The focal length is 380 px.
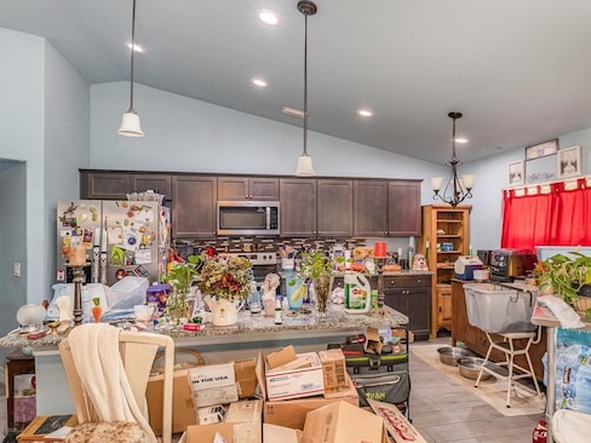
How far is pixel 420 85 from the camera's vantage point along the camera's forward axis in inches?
137

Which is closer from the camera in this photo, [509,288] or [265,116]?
[509,288]

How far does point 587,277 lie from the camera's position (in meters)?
1.99

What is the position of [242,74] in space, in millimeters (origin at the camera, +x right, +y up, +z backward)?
(-563, 1596, -4242)

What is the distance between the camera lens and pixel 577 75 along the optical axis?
9.24ft

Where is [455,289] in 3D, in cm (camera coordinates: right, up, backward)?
(201, -86, -462)

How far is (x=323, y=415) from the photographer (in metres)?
1.70

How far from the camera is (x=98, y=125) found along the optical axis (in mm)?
5232

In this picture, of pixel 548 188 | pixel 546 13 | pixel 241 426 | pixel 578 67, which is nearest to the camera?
pixel 241 426

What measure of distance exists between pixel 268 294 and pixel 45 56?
3.43 metres

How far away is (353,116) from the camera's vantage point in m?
4.71

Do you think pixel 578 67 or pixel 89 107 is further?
pixel 89 107

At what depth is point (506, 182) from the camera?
16.6ft

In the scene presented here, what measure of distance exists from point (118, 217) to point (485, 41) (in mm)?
3640

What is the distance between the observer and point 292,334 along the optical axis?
2.46m

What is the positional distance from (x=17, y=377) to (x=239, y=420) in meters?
2.01

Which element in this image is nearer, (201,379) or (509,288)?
(201,379)

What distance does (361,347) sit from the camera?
8.04ft

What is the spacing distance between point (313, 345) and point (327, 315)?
12.2 inches

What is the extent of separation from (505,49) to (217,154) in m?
3.86

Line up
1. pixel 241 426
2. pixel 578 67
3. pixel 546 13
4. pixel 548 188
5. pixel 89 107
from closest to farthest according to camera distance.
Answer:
pixel 241 426, pixel 546 13, pixel 578 67, pixel 548 188, pixel 89 107

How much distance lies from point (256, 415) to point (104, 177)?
409cm

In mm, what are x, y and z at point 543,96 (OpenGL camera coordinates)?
(2170, 1095, -3249)
